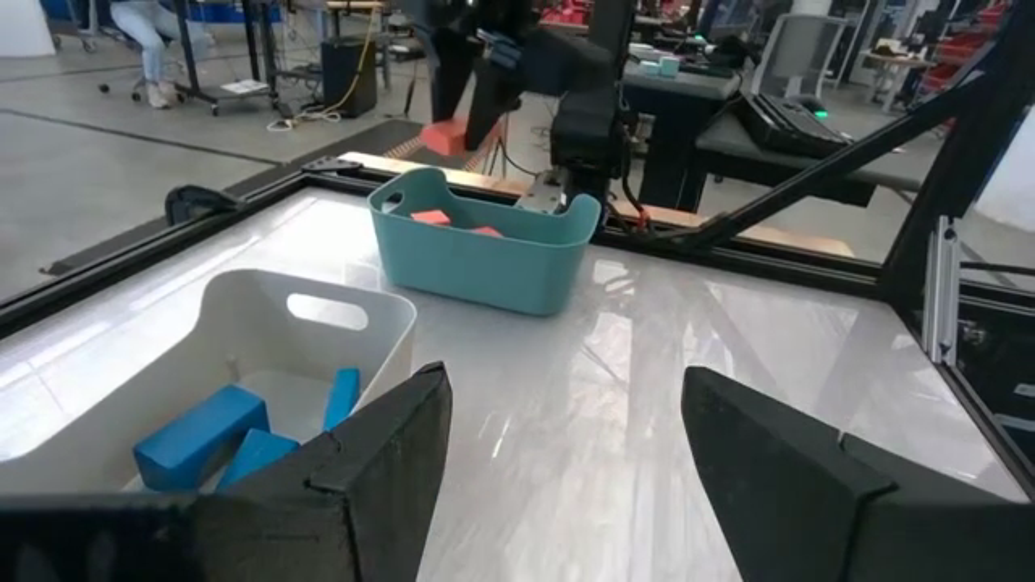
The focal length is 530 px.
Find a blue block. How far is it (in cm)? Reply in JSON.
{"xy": [173, 451], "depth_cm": 27.6}
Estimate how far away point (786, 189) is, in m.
0.569
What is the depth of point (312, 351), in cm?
37.1
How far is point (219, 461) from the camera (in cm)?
29.6
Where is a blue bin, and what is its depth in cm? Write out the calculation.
Location: (511, 272)
Opposite edges: (375, 222), (581, 259)
Size in the image = √((581 − 375)² + (259 − 222)²) = 209 px
Physical size ≈ 19.0 cm
Depth = focal length × physical size / size in the image = 530 × 19.0 / 209 = 48.2 cm
